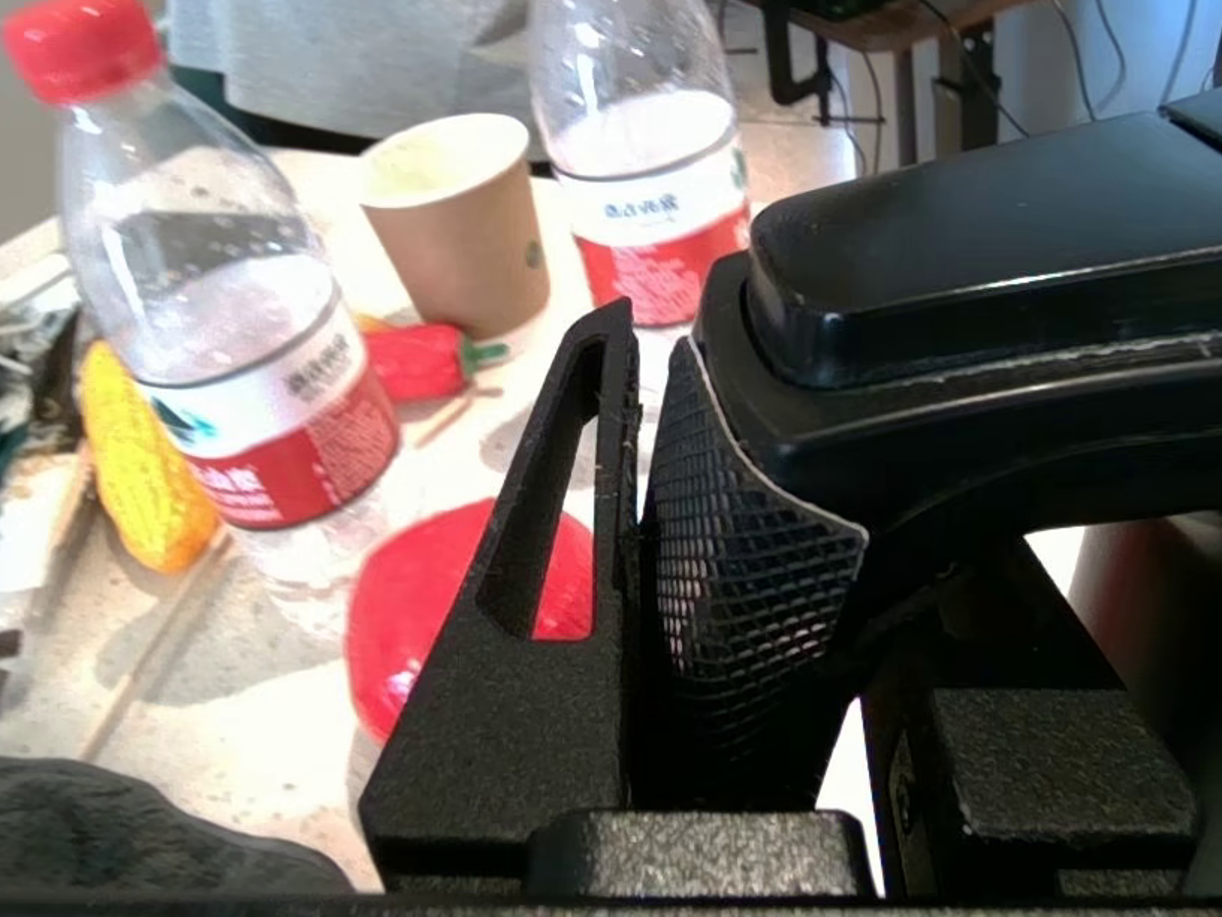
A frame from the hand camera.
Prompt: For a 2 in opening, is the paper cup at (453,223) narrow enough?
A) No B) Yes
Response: A

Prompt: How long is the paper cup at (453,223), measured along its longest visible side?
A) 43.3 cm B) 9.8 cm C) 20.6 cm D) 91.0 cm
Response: B

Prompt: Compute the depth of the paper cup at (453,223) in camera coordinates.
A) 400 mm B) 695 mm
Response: A

